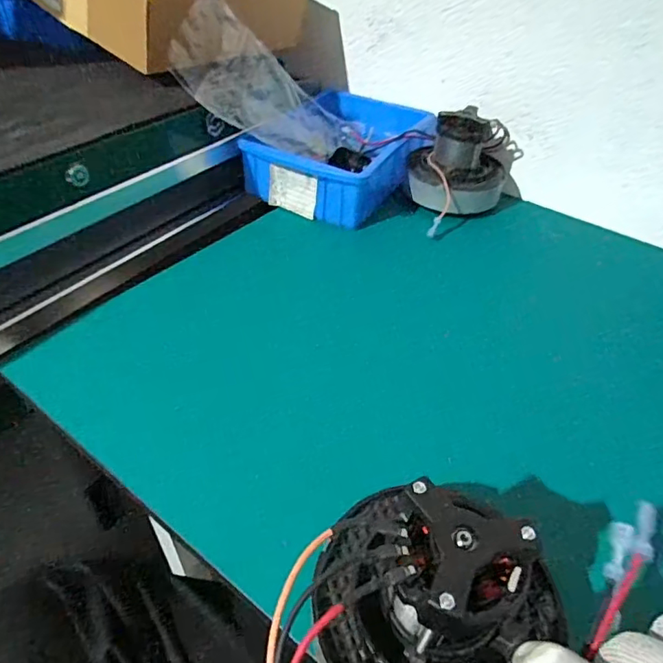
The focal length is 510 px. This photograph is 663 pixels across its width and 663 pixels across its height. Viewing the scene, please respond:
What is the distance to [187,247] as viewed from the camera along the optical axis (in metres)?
0.631

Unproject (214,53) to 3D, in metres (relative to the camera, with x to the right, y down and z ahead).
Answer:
(-0.129, -0.306, 0.560)

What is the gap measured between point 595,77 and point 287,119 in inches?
14.83

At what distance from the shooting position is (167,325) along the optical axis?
21.03 inches

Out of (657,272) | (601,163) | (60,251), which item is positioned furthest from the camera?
(601,163)

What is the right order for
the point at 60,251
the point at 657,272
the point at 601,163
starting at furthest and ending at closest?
the point at 601,163, the point at 657,272, the point at 60,251

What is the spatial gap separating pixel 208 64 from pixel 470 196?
0.345 meters

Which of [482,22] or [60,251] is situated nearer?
[60,251]

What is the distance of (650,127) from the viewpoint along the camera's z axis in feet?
2.015

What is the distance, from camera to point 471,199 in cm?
64.2

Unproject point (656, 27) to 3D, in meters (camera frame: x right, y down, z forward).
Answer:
(0.359, -0.336, 0.561)

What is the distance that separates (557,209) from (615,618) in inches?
22.91

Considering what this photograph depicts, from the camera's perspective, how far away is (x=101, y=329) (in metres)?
0.478

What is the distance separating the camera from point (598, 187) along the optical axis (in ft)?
2.144

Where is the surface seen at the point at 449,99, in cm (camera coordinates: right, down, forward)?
(16.2, -31.8, 69.7)

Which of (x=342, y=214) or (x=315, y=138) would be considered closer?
(x=342, y=214)

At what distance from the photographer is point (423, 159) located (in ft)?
2.127

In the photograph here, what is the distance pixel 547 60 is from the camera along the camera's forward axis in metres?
0.619

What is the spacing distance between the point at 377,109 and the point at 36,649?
733 mm

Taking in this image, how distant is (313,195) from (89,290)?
0.895 feet

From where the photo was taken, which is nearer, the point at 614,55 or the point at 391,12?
the point at 614,55

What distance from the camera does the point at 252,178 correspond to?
63.9 centimetres

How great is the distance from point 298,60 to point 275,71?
0.181 meters
